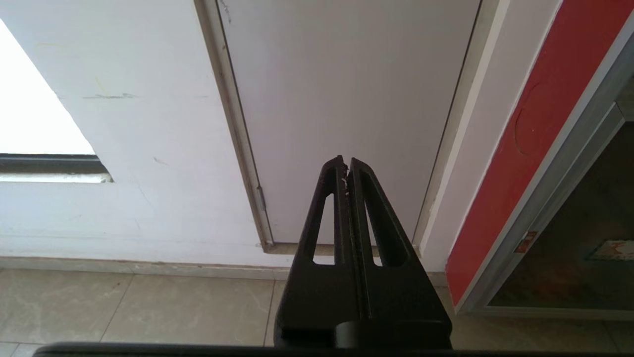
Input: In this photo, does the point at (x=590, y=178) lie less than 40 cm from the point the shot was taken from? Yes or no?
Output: No.
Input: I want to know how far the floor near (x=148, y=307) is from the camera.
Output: Roughly 123.9 cm.
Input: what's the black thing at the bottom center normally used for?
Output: It's a robot gripper, used for grasping and holding objects.
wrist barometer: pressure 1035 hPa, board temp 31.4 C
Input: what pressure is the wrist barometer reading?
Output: The wrist barometer reads 1035 hPa.
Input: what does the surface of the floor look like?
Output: It's beige tile with a mottled, stone-like look and visible joint lines.
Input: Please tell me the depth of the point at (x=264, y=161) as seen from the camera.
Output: Roughly 92.3 cm.
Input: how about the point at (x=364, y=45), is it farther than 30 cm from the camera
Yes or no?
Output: Yes.
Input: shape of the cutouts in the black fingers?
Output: Long and tapered, roughly triangular
